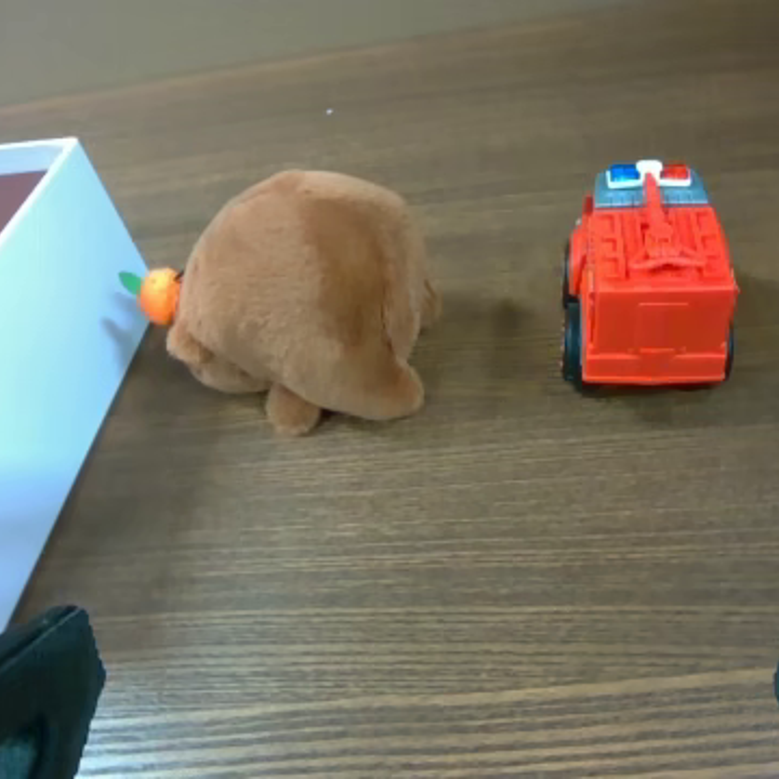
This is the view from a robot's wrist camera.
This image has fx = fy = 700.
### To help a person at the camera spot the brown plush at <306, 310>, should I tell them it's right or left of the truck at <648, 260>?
left

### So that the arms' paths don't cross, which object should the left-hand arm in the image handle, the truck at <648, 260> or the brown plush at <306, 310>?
the brown plush

